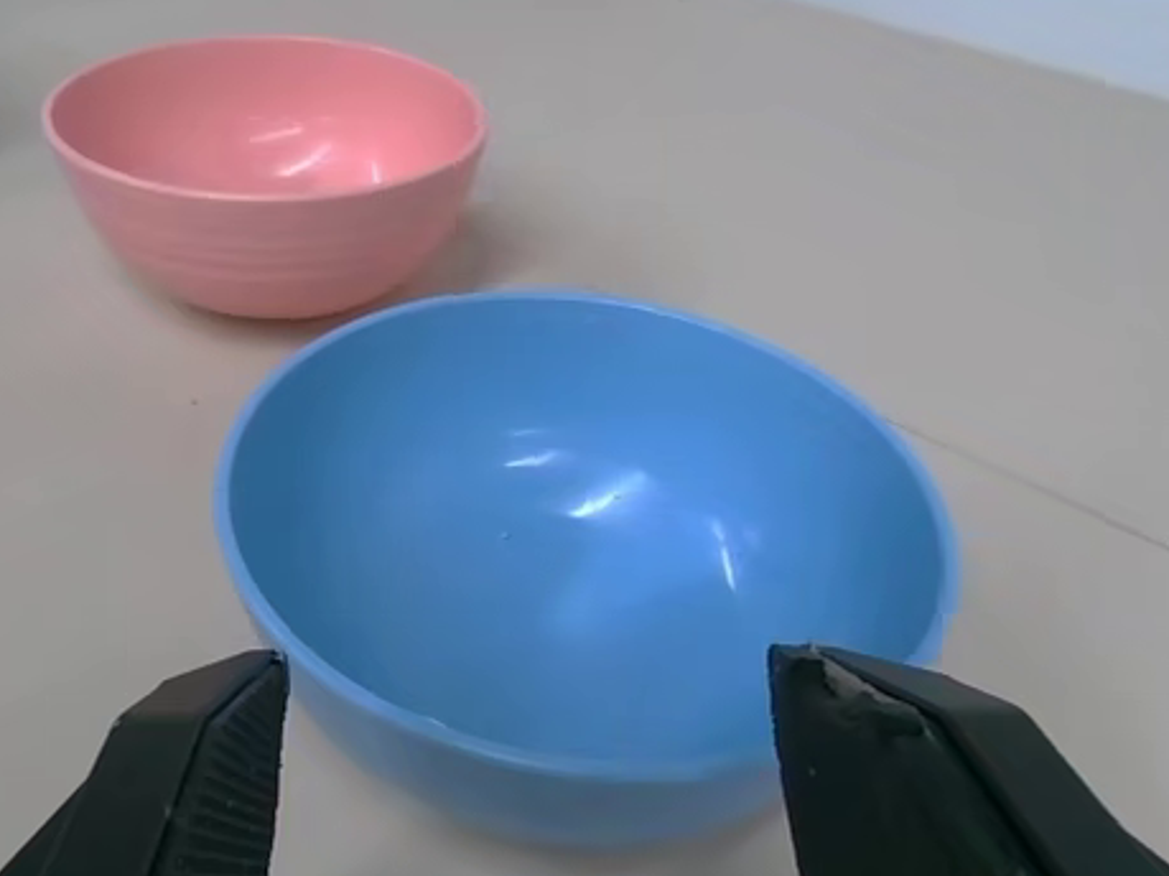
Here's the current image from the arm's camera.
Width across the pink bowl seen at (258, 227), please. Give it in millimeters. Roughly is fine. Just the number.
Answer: 116
